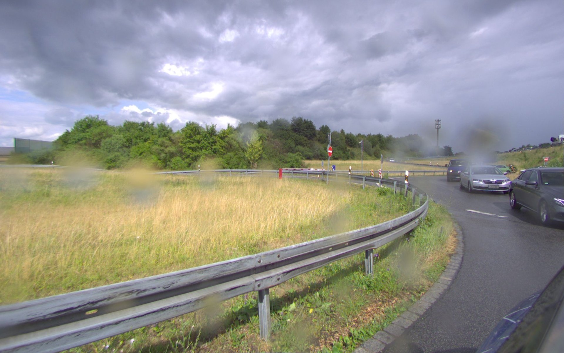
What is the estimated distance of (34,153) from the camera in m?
64.1

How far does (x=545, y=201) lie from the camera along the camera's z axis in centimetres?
795

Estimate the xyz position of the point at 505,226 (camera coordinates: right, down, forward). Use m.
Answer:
(5.83, 1.31, 7.49)

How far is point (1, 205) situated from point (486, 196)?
23.6 meters

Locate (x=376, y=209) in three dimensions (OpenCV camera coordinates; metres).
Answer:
(3.63, 1.30, 10.75)

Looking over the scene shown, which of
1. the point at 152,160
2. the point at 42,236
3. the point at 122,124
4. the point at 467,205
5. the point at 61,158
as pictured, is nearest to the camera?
the point at 42,236

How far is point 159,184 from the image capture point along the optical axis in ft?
85.1

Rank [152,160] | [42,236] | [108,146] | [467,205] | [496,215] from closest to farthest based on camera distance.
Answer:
[42,236] → [496,215] → [467,205] → [152,160] → [108,146]

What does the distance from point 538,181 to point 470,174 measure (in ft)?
26.7

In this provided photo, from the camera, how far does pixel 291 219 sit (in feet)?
27.3

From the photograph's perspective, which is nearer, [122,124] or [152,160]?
[152,160]

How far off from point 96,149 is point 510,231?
202ft

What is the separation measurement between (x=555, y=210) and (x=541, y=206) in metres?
0.84

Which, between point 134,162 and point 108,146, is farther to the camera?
point 108,146

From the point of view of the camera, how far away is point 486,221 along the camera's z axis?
8.21 metres

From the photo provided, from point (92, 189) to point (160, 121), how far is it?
122 ft

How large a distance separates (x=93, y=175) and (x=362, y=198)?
88.4 ft

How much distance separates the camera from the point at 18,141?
72076 millimetres

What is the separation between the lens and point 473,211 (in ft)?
31.9

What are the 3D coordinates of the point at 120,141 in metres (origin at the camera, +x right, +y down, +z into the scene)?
(-30.19, -5.76, 55.91)

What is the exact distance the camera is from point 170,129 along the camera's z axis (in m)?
56.5

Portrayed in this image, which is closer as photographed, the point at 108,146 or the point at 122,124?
the point at 108,146

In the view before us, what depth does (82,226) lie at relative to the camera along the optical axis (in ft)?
28.6
